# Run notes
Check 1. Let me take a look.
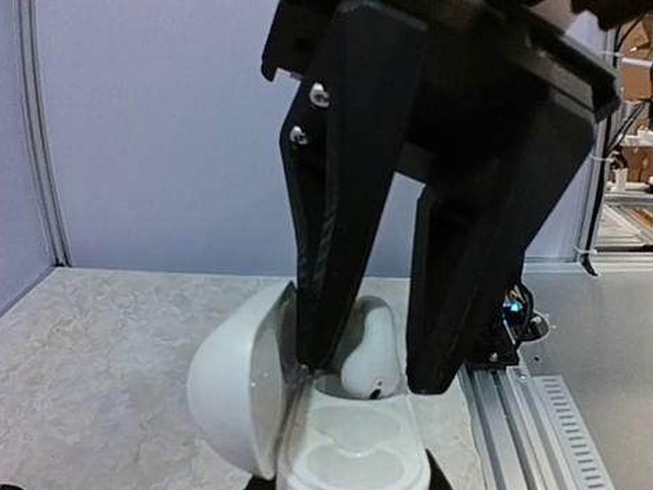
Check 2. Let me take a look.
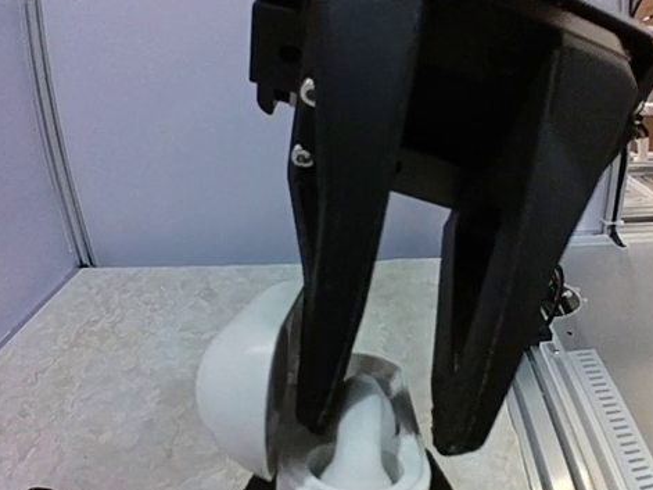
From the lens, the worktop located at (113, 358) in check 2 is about 22.7 inches away.
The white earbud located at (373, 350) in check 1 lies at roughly 3.8 inches from the camera.
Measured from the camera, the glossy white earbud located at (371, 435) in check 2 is 3.0 inches away.
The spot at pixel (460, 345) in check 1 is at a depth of 4.1 inches.
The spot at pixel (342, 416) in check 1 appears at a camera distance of 3.2 inches.
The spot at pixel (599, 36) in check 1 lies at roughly 24.8 inches from the camera.
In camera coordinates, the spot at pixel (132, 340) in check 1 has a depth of 24.0 inches.
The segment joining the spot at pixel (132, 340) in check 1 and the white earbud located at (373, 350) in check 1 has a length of 23.4 inches.
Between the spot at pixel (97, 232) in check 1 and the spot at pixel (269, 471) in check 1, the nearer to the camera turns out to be the spot at pixel (269, 471) in check 1.
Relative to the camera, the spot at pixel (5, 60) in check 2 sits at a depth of 25.6 inches.
